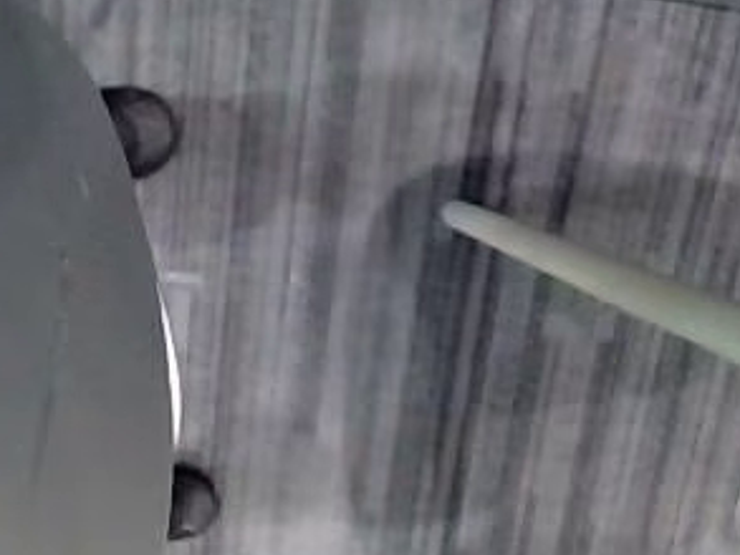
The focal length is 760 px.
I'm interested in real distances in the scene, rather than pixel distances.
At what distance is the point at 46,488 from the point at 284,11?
0.60 metres

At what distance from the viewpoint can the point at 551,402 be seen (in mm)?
788

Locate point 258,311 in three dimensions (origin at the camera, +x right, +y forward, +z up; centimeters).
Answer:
(-10.0, 68.0, -3.1)

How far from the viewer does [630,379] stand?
2.635 ft

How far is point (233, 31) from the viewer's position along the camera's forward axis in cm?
62.5

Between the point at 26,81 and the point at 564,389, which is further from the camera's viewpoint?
the point at 564,389

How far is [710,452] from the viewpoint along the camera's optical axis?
33.13 inches

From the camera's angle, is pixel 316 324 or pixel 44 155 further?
pixel 316 324

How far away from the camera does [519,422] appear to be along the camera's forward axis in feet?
2.57

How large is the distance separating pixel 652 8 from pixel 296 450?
532 millimetres

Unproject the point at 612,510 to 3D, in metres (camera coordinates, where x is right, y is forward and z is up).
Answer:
(0.264, 0.830, -0.255)

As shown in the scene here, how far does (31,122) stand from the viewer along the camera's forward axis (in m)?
0.10

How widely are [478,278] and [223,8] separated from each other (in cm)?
33.1

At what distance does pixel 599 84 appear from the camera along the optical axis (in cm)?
72.5

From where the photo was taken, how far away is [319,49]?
64.5 centimetres

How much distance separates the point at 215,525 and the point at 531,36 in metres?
0.54

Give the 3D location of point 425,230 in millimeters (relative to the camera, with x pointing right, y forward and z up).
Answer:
(51, 707, 43)

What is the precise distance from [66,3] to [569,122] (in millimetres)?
445

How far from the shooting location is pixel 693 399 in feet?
2.70

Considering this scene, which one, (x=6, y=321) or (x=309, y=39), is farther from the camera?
(x=309, y=39)

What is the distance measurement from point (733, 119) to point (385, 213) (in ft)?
1.21
